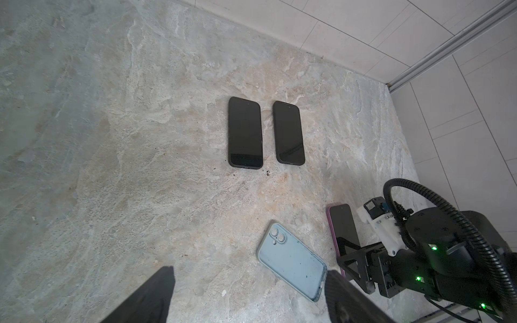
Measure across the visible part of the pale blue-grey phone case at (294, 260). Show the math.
True size ≈ 7.7 cm
Edge pixels: (281, 278), (306, 247)
Size in pixels = √((306 − 281)² + (278 − 247)²) = 40 px
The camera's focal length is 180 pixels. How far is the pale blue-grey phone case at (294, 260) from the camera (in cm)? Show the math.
Distance = focal length × true size ÷ size in pixels = 180 × 7.7 ÷ 40 = 34.6 cm
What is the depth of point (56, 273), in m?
0.222
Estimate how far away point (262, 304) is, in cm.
30.6
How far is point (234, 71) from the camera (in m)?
0.430
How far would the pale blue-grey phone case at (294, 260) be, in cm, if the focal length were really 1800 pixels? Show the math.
Distance = focal length × true size ÷ size in pixels = 1800 × 7.7 ÷ 40 = 346.5 cm
